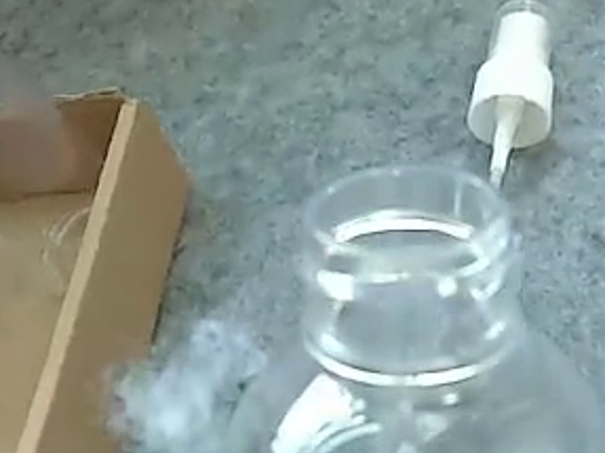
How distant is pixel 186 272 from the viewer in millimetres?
289

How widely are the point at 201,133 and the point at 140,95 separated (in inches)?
1.40

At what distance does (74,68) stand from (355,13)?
11.0 centimetres

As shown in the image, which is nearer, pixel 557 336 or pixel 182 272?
pixel 557 336

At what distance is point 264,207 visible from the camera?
0.292 metres

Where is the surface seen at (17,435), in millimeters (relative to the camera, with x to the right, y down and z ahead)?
(-82, 60, 275)

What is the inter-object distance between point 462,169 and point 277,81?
7.9 centimetres

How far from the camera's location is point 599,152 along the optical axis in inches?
10.29

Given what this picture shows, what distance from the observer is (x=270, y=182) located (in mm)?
297

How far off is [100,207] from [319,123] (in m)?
0.080

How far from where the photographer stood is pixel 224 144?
313mm

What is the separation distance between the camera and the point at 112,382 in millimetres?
255

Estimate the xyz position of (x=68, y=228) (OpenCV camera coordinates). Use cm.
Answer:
(-7.6, 0.1, 31.3)

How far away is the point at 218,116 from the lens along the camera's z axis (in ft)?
1.052

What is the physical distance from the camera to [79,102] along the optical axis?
28.4 cm
